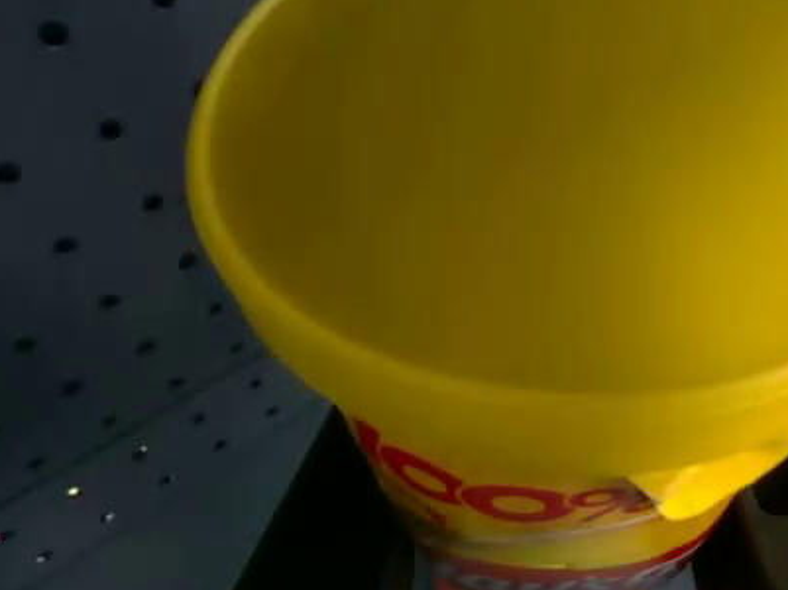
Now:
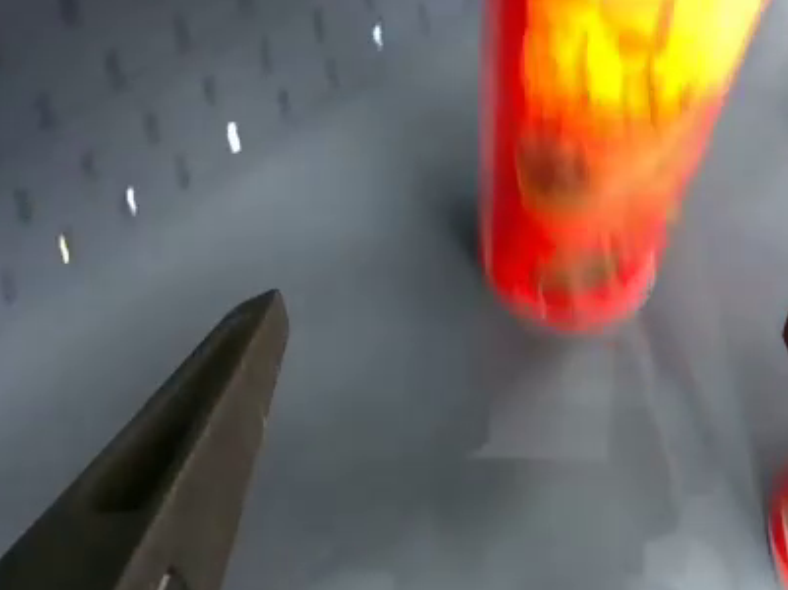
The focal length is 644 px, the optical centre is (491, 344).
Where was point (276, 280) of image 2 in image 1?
hidden
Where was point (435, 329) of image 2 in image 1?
hidden
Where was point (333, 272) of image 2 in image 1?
hidden
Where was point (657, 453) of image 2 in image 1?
out of view
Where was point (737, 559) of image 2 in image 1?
out of view
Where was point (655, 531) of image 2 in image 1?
out of view
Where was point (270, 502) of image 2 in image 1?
out of view
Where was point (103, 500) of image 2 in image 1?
on the gripper
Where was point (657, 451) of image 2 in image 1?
out of view
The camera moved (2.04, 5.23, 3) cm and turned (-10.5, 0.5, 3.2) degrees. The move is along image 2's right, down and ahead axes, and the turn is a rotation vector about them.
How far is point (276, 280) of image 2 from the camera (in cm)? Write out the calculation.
Match in image 1: hidden, so can't triangulate
Depth by eye: about 25.3 cm
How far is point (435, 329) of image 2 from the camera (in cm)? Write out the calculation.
Match in image 1: hidden, so can't triangulate
Depth by eye: about 23.9 cm
